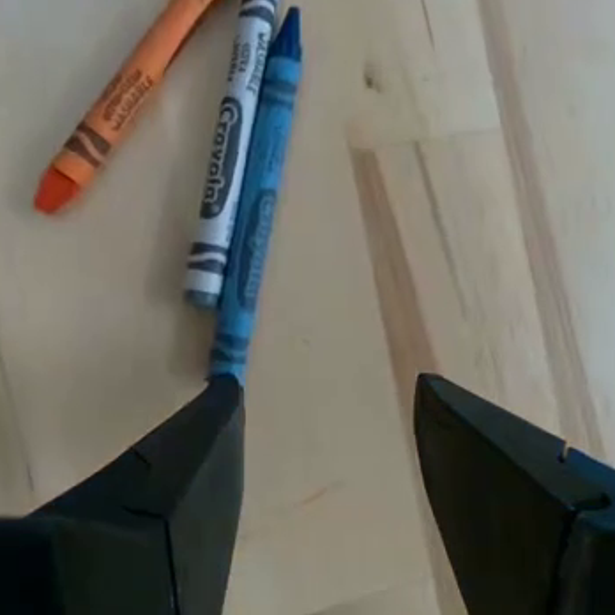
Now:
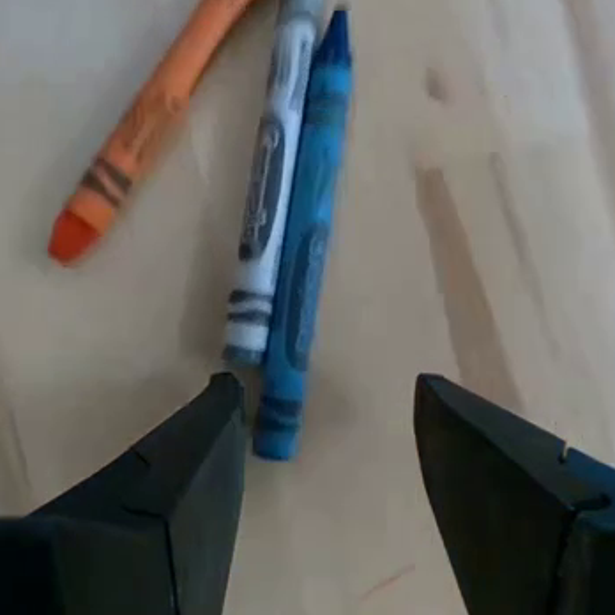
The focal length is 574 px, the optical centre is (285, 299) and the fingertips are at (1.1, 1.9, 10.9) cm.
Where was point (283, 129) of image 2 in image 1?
[241, 108]
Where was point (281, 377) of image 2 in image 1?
[233, 317]
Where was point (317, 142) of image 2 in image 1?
[269, 121]
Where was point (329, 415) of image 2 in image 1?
[272, 352]
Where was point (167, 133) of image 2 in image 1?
[142, 106]
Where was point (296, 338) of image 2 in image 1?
[246, 284]
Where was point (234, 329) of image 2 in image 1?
[193, 275]
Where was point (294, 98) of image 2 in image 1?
[251, 81]
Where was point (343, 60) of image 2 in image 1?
[295, 52]
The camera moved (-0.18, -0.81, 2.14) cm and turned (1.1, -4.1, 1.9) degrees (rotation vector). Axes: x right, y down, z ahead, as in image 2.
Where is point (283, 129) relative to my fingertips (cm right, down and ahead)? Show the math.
Same point in image 1: (241, 108)
Lens distortion: small
With the camera's turn undone = (241, 108) rotated by (-1.1, 4.1, -1.9) degrees = (276, 122)
Disparity in x = 276 - 283 = -7 px, too small to triangulate
Depth ≈ 11.1 cm
Right of the camera = (x - centre x) * depth / focal length = (283 - 285) * 11.1 / 574 = 0.0 cm
Down from the camera = (y - centre y) * depth / focal length = (129 - 299) * 11.1 / 574 = -3.3 cm
From the fingertips = (right, down, depth) - fingertips = (0.0, -3.3, 11.1) - (1.1, 1.9, 10.9) = (-1.1, -5.2, 0.2) cm
Between the fingers? no
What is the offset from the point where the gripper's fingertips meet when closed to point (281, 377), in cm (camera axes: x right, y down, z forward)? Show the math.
Same point in image 1: (233, 317)
Lens distortion: small
With the camera's turn undone = (233, 317) rotated by (-1.1, 4.1, -1.9) degrees = (275, 329)
Disparity in y = 329 - 377 = -48 px
Pixels from centre = 329 - 299 = 30 px
Depth = (focal length * move down - pixels from centre * move ahead) / disparity = (574 * (-0.81) - 30 * 2.14) / (-48) = (-464.94 - 64.2) / (-48) = -529.14 / (-48) = 11.0 cm
Right of the camera = (x - centre x) * depth / focal length = (281 - 285) * 11.0 / 574 = -0.1 cm
Down from the camera = (y - centre y) * depth / focal length = (377 - 299) * 11.0 / 574 = 1.5 cm
From the fingertips = (right, down, depth) - fingertips = (-0.1, 1.5, 11.0) - (1.1, 1.9, 10.9) = (-1.2, -0.4, 0.1) cm
Between the fingers? yes
